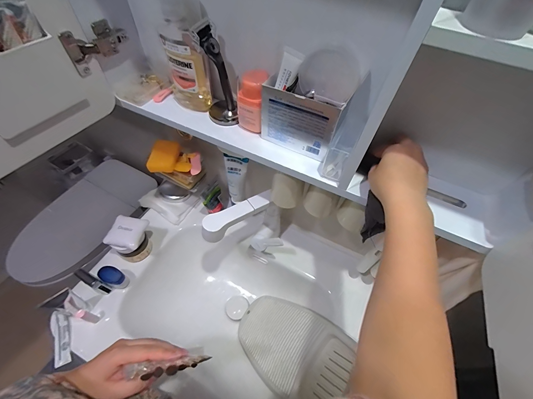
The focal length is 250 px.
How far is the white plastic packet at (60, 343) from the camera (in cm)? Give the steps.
Edges: (58, 310), (64, 365)
Actual size across the line of sight ≈ 12.0 cm
Size in pixels = √((64 − 58)² + (365 − 310)²) = 55 px
Distance from the camera = focal length × actual size / size in pixels = 250 × 12.0 / 55 = 54.5 cm
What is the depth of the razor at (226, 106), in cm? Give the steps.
Edges: (201, 20), (226, 126)
Actual size across the line of sight ≈ 18.3 cm
Size in pixels = √((226 − 201)² + (126 − 20)²) = 109 px
Distance from the camera = focal length × actual size / size in pixels = 250 × 18.3 / 109 = 42.0 cm
